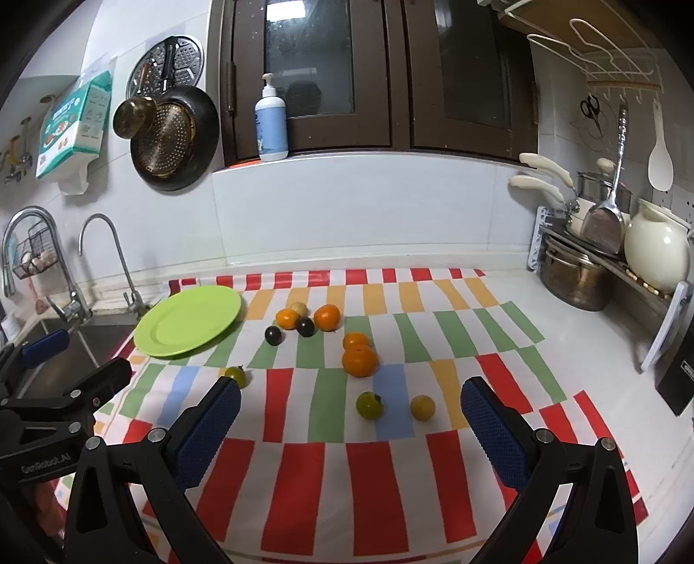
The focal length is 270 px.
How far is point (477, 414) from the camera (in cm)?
8.9
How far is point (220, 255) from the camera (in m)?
0.525
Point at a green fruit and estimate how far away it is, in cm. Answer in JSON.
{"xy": [369, 406], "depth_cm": 25.2}
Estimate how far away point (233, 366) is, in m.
0.298
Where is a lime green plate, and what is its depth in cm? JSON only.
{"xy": [194, 316], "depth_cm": 43.2}
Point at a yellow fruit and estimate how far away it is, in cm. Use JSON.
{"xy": [423, 408], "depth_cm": 24.7}
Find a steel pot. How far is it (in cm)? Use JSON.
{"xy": [562, 269], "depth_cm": 41.6}
